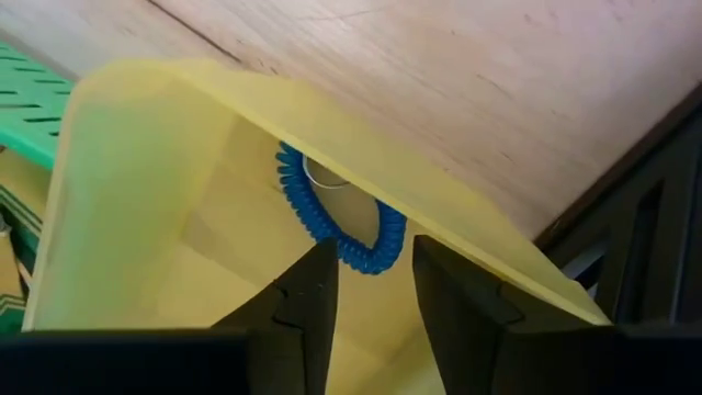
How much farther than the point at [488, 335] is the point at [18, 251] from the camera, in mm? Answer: By about 61 millimetres.
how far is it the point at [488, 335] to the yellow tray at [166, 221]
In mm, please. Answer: My estimate is 134 millimetres.
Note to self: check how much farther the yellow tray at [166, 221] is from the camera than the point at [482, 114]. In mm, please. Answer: That's about 26 millimetres.
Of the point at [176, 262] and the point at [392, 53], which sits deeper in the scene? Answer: Farther: the point at [176, 262]
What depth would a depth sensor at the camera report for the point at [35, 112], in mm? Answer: Estimated at 100 millimetres.
